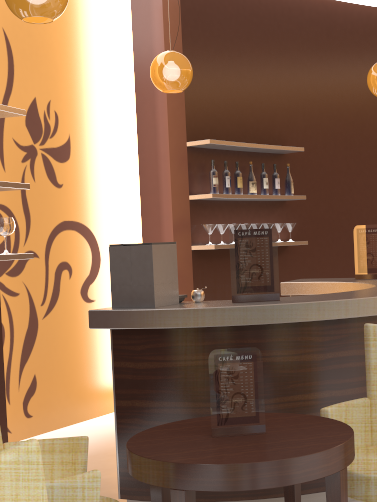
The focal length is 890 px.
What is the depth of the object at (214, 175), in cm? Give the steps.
Edge pixels: (214, 160), (214, 195)
Actual size ~ 29.5 cm
Apparent size = 195 - 160 = 35 px
Distance = focal length * actual size / apparent size = 890 * 29.5 / 35 = 750.1 cm
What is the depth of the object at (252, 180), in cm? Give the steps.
Edge pixels: (250, 160), (252, 195)
Actual size ~ 30.6 cm
Apparent size = sqrt((252 - 250)**2 + (195 - 160)**2) = 35 px
Distance = focal length * actual size / apparent size = 890 * 30.6 / 35 = 778.1 cm
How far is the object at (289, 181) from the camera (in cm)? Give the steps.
Edge pixels: (287, 163), (287, 195)
Actual size ~ 30.3 cm
Apparent size = 195 - 163 = 32 px
Distance = focal length * actual size / apparent size = 890 * 30.3 / 32 = 842.7 cm
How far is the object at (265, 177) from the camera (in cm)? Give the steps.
Edge pixels: (263, 163), (264, 195)
Actual size ~ 29.1 cm
Apparent size = sqrt((264 - 263)**2 + (195 - 163)**2) = 32 px
Distance = focal length * actual size / apparent size = 890 * 29.1 / 32 = 809.3 cm
